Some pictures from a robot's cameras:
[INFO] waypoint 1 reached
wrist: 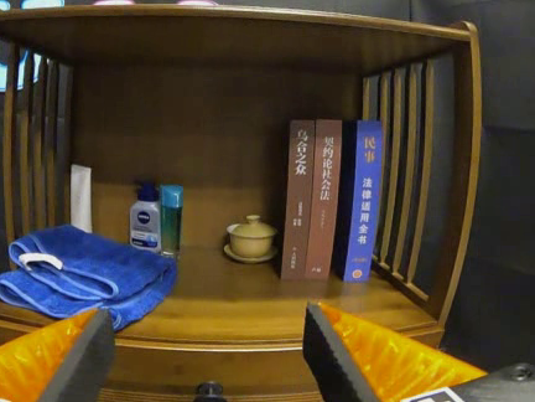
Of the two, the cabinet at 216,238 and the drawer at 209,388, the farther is the cabinet.
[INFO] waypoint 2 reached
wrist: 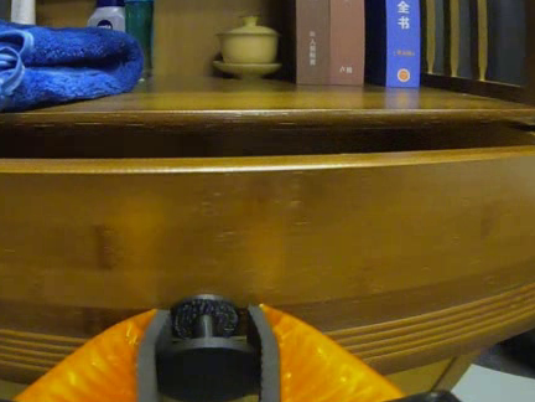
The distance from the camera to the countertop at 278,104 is 22.8 centimetres.
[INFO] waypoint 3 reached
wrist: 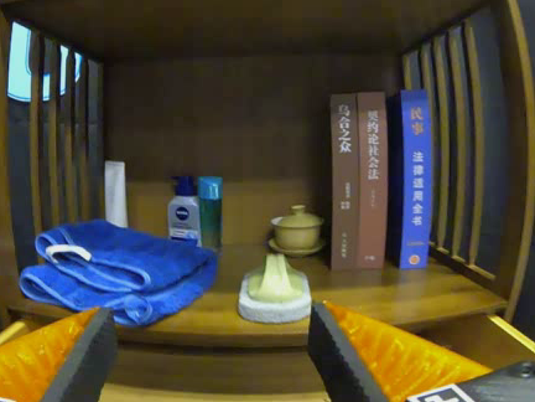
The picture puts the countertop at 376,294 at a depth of 44.9 centimetres.
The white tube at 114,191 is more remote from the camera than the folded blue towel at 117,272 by 21.3 centimetres.
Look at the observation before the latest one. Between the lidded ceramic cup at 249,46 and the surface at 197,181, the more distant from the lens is the lidded ceramic cup at 249,46.
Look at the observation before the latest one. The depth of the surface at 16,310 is 14.7 centimetres.
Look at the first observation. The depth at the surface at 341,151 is 56.3 centimetres.
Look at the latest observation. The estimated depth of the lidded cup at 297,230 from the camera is 60.9 centimetres.
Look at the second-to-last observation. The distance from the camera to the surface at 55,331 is 15.3 centimetres.
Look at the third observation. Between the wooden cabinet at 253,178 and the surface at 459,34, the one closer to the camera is the surface at 459,34.
